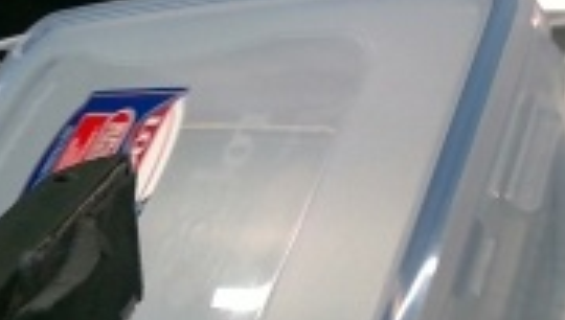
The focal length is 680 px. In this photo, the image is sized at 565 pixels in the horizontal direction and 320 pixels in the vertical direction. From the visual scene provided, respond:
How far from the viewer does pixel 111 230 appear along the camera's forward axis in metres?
0.09

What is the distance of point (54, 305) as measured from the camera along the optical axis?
76 millimetres

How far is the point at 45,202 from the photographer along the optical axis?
87 mm

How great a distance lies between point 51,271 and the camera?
0.08 metres

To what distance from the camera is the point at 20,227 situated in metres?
0.08
